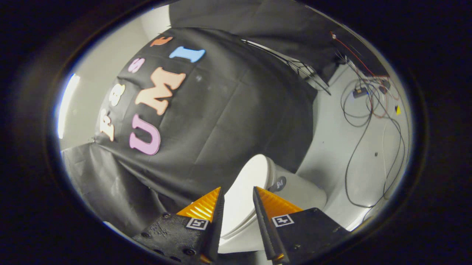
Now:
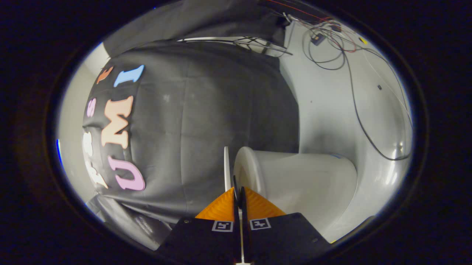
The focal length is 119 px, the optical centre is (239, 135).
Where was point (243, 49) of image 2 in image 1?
[292, 72]
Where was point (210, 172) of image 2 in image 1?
[224, 162]
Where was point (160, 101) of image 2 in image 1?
[209, 89]
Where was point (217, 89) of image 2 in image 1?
[261, 102]
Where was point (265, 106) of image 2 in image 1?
[288, 129]
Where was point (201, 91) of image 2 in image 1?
[248, 98]
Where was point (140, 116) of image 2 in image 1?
[185, 94]
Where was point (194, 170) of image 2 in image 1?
[210, 156]
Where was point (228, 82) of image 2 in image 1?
[270, 100]
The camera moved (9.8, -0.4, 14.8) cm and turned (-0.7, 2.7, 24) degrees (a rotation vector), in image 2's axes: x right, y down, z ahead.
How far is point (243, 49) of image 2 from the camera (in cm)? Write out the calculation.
In image 1: (292, 72)
Lens distortion: too large to triangulate
Estimated depth ≈ 52.6 cm
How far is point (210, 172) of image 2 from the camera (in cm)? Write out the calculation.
In image 1: (224, 162)
Lens distortion: too large to triangulate
Estimated depth ≈ 57.5 cm
